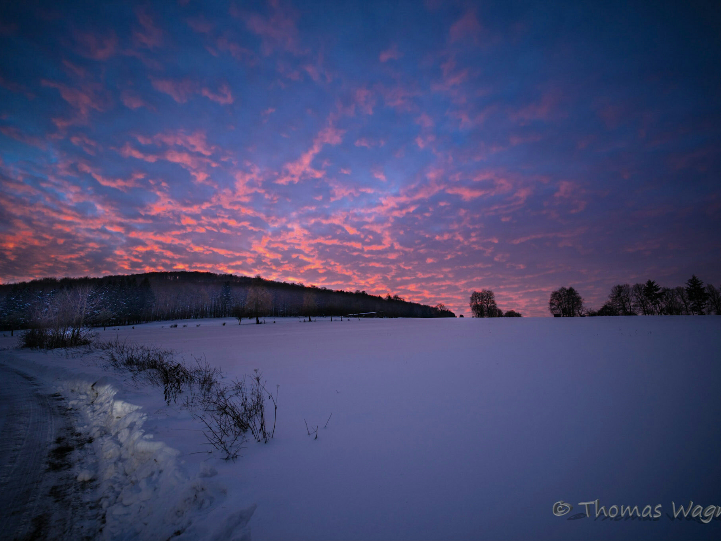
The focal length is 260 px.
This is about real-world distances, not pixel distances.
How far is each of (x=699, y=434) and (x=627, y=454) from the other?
1921 mm

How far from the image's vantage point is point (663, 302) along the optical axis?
5130cm

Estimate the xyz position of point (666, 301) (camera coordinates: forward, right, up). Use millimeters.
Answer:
(51011, 62114, -6455)

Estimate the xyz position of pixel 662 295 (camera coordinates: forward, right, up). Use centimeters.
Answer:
(5146, 6174, -513)

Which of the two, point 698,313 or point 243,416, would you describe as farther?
point 698,313

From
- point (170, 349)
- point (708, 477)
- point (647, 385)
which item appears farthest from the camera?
point (170, 349)

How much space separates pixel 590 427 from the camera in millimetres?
5293

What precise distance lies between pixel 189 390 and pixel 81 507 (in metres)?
5.50

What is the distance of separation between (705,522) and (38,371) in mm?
23570

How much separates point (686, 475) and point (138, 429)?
9538mm

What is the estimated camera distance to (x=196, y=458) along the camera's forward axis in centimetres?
450

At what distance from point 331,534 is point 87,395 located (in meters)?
10.6

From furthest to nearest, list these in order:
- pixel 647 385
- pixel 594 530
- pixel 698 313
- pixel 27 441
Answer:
pixel 698 313 → pixel 647 385 → pixel 27 441 → pixel 594 530

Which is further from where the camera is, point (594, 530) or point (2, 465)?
point (2, 465)

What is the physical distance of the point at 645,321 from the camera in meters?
26.8

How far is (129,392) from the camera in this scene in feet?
27.2

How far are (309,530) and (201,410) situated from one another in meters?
5.48

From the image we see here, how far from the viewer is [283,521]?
126 inches

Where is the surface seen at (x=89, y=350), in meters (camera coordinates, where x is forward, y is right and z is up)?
(20.14, -20.18, -5.98)

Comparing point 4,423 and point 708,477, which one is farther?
point 4,423

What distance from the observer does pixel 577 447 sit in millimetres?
4593

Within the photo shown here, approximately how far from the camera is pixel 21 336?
29.9 meters

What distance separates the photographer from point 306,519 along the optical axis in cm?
324
